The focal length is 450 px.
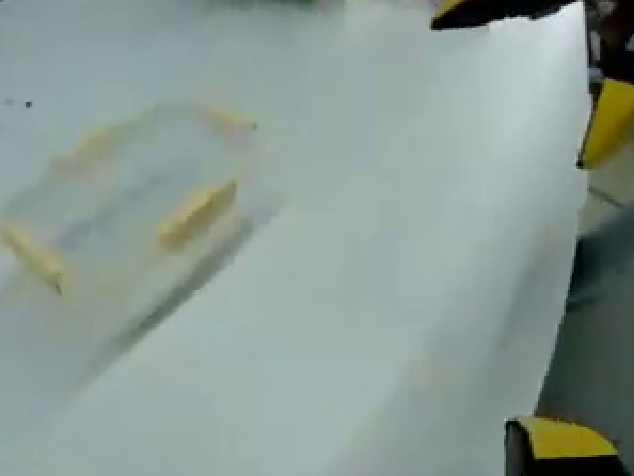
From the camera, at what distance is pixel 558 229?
395 millimetres

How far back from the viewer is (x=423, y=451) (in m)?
0.24

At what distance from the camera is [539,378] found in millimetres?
284

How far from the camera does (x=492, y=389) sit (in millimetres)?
277

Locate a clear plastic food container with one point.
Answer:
[129,205]

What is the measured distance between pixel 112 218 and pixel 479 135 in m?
0.40

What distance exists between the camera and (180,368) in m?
0.26

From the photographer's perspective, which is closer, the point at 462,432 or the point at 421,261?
the point at 462,432

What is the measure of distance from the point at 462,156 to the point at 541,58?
1.510ft

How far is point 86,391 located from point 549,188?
18.20 inches

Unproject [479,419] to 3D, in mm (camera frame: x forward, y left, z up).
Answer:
(261, -107, -115)

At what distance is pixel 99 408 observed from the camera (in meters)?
0.23

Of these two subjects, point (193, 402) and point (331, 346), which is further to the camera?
point (331, 346)

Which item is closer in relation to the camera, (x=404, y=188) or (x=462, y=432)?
(x=462, y=432)

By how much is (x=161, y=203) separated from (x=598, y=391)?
1.263ft

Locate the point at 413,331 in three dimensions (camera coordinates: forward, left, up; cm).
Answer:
(30.3, -6.7, -6.4)

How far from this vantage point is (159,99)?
46.9 cm

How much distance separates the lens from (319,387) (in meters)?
0.27

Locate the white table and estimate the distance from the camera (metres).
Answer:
(252, 351), 0.277 metres
